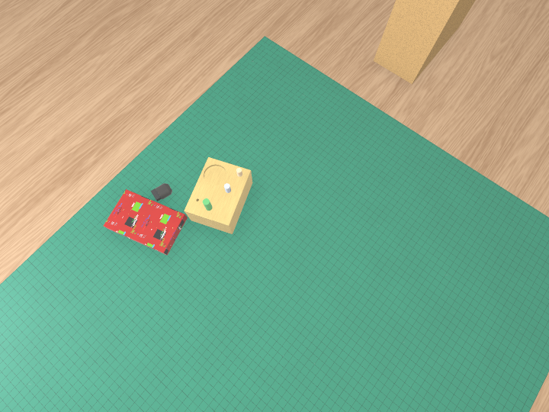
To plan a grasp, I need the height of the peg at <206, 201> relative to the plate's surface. approx. 31 mm
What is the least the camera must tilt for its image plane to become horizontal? approx. 20 deg
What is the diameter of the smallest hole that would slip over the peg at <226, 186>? approx. 11 mm
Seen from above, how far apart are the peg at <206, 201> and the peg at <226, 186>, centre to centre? approx. 49 mm
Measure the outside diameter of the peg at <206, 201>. approx. 12 mm
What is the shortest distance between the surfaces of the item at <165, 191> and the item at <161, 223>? approx. 5 mm
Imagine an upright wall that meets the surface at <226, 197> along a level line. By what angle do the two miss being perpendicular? approx. 0 deg
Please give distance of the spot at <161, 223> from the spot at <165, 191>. approx. 71 mm
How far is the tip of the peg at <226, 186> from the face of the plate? approx. 20 mm
